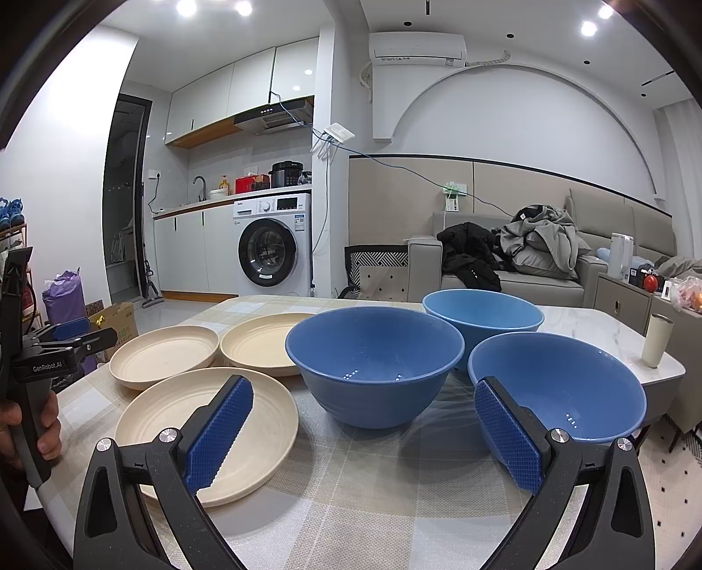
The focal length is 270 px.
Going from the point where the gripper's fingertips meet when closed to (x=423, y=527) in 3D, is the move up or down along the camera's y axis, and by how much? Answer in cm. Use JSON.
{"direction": "down", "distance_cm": 13.7}

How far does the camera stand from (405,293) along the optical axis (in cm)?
247.5

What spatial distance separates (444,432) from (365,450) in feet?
0.285

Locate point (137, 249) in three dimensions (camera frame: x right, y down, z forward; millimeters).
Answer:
(-2484, -590, 2146)

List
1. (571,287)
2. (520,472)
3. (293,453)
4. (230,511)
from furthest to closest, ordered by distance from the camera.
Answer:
1. (571,287)
2. (293,453)
3. (230,511)
4. (520,472)

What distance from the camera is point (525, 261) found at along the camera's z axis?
1640 millimetres

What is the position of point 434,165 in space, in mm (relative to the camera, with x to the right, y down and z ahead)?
(633, -1232, 2140)

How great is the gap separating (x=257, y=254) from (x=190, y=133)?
1779mm

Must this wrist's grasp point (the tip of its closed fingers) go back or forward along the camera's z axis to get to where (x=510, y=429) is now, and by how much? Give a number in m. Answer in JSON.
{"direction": "back", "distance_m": 0.056}

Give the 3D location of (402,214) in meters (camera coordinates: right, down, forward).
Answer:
(0.348, -0.795, 2.331)

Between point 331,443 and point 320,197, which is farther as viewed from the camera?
point 320,197

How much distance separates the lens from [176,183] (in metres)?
2.446

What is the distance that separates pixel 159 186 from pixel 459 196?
3211 mm

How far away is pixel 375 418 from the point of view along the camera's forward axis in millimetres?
227

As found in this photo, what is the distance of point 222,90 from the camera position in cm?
184.0

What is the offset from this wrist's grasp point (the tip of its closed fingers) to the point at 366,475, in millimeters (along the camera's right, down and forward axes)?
(1, 118, 78)

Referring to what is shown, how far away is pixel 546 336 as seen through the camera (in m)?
0.261

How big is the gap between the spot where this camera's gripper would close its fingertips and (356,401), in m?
0.094

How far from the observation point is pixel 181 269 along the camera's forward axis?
2317 millimetres

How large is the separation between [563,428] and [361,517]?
0.214 meters

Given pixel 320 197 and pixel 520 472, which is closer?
pixel 520 472

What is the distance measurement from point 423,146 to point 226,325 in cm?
232.3

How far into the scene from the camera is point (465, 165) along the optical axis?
2.083m

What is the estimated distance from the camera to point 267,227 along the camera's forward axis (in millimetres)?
1895

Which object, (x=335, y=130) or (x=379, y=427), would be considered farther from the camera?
(x=335, y=130)

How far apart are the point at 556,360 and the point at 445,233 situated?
1538 mm

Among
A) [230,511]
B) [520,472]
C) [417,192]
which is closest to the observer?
[520,472]
